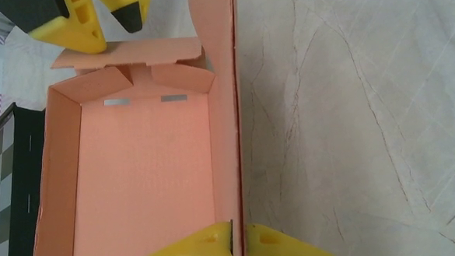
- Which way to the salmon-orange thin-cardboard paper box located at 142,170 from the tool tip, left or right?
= left
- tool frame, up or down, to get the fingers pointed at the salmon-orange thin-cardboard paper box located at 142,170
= down
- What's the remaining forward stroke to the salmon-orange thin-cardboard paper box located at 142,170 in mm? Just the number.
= 112
